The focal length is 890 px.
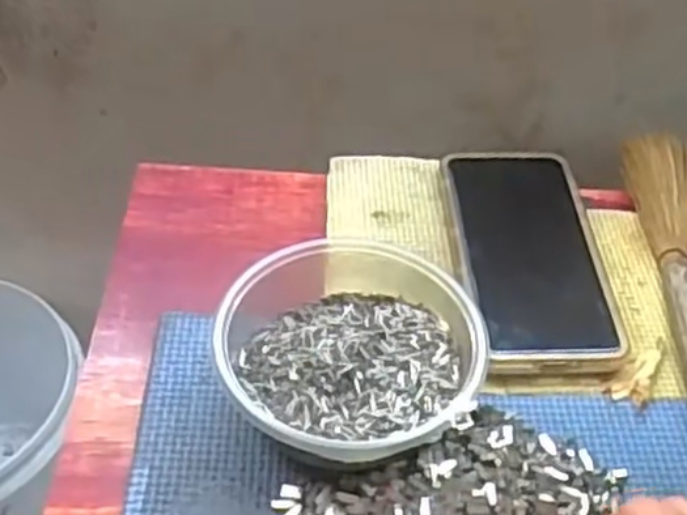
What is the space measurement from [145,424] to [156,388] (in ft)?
0.064

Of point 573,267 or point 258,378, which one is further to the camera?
point 573,267

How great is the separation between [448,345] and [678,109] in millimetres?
352

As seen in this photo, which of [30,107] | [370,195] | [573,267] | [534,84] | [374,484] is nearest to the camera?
[374,484]

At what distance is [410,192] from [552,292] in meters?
0.112

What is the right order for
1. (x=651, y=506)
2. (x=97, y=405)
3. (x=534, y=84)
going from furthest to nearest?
(x=534, y=84) → (x=97, y=405) → (x=651, y=506)

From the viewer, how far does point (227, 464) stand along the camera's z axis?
388mm

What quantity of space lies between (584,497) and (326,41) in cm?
42.5

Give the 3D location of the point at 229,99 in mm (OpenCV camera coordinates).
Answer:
(-93, -128, 732)

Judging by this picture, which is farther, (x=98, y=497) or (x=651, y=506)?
(x=98, y=497)

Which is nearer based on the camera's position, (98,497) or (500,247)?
(98,497)

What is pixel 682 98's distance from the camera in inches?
25.38

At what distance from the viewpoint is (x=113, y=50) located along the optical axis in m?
0.722

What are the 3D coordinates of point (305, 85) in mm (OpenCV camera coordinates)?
(-30, -137, 715)

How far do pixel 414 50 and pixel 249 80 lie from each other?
0.446ft

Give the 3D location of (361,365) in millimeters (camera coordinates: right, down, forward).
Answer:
(8, 47, 393)

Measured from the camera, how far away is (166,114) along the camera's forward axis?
75.5cm

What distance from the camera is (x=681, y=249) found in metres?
0.478

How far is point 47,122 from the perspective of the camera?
795mm

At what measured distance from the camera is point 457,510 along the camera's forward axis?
359 mm

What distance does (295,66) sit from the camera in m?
0.704

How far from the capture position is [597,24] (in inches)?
24.50

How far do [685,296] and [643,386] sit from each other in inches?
2.31
